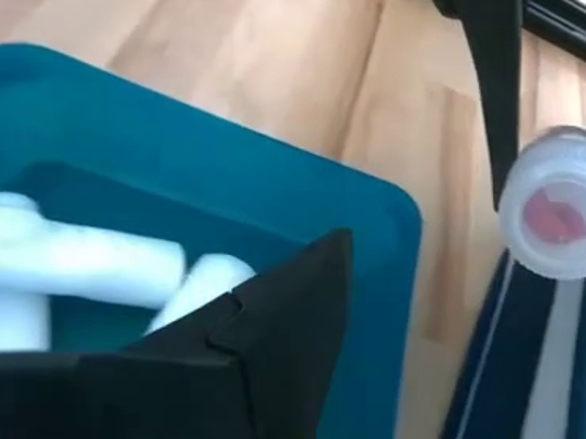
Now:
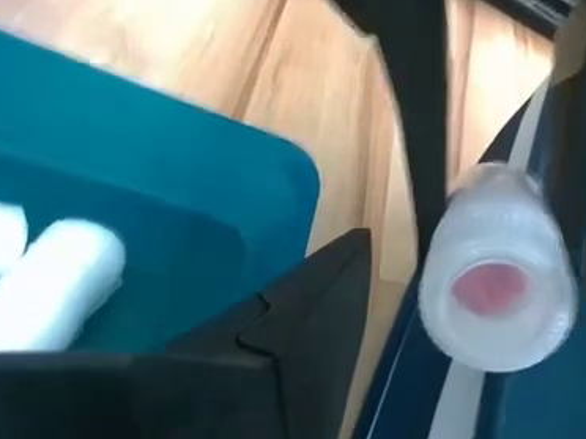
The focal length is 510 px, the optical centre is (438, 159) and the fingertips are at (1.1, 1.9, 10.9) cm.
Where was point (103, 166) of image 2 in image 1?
[236, 206]
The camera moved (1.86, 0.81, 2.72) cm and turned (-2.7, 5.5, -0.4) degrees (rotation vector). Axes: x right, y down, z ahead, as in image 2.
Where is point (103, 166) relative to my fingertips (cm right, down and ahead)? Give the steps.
Match in image 1: (236, 206)
Lens distortion: small
Corrected for the turn = (236, 206) rotated by (2.7, -5.5, 0.4) degrees = (177, 182)
Disparity in x = 177 − 103 = 74 px
Pixels from centre = 177 − 438 = -261 px
Depth = (focal length × move right − pixels from centre × move ahead) / disparity = (510 × 1.86 − (-261) × 2.72) / 74 = (948.6 − (-709.92)) / 74 = 1658.52 / 74 = 22.4 cm
Right of the camera ≈ -14.9 cm
Down from the camera ≈ 0.3 cm
Offset = (right, down, depth) − fingertips = (-14.9, 0.3, 22.4) − (1.1, 1.9, 10.9) = (-16.0, -1.6, 11.5) cm
If I closed now, would that point be between the fingertips? no
